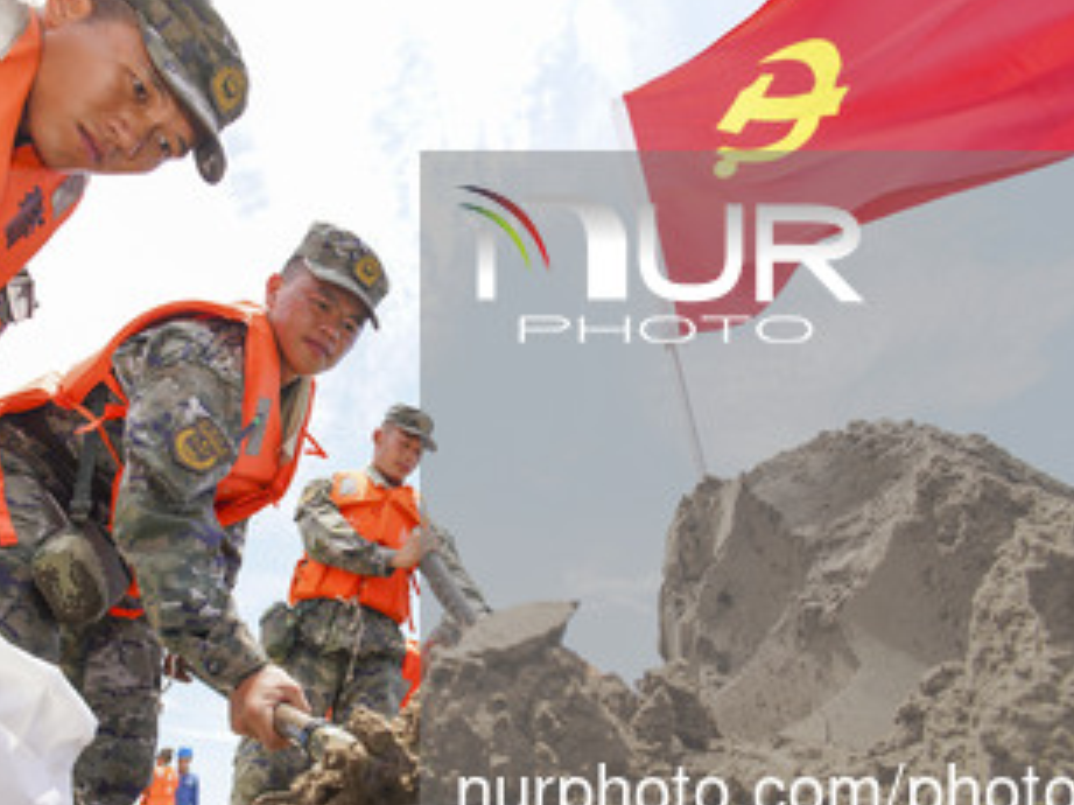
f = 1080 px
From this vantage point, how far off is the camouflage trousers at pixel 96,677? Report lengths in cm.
172
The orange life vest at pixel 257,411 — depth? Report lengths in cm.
171
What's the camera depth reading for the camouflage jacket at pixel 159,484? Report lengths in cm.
150
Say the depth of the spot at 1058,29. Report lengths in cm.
241
